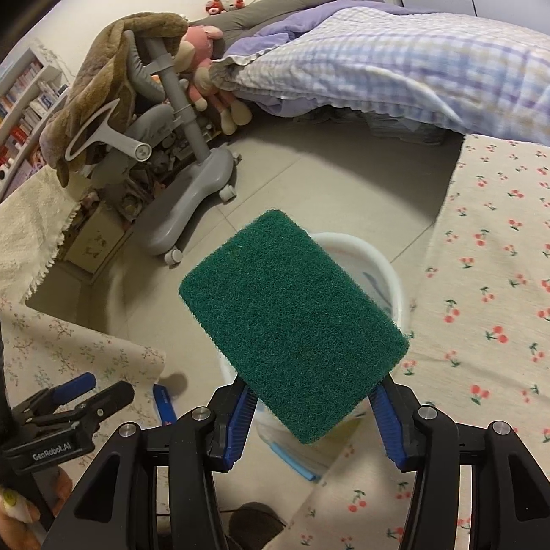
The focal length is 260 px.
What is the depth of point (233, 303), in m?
0.09
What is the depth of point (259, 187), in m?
0.90
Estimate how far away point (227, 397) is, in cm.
8.4
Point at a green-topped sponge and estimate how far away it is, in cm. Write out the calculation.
Location: (291, 321)
Edge pixels: (237, 371), (345, 273)
Apparent size = sqrt((345 - 237)**2 + (371 - 273)**2) = 146 px
True size ~ 5.4 cm
Depth = focal length * true size / apparent size = 260 * 5.4 / 146 = 9.6 cm
